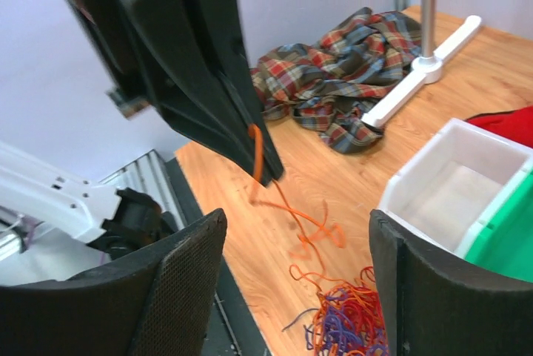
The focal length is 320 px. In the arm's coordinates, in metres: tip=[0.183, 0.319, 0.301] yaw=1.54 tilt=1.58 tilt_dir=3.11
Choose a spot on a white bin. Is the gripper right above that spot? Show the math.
White bin: at (448, 192)
Where the gripper would land: (357, 335)
Gap right in the picture ≈ 0.141 m
Gap up in the picture ≈ 0.203 m
Picture right, in the arm's axes = (cos(yaw), sin(yaw)) = (cos(1.54), sin(1.54)) = (0.031, 1.000)
Picture up, in the arm's axes = (-sin(yaw), cos(yaw)) = (-1.000, 0.031)
Move = gap right × picture right + gap up × picture up = 0.141 × (0.031, 1.000) + 0.203 × (-1.000, 0.031) = (-0.199, 0.147) m
Goal = tip + move = (0.183, 0.319) + (-0.199, 0.147) = (-0.016, 0.466) m
Length of the move = √((-0.199)² + 0.147²) = 0.247 m
Lined up (within 0.02 m)? 0.247 ≥ 0.02, so no
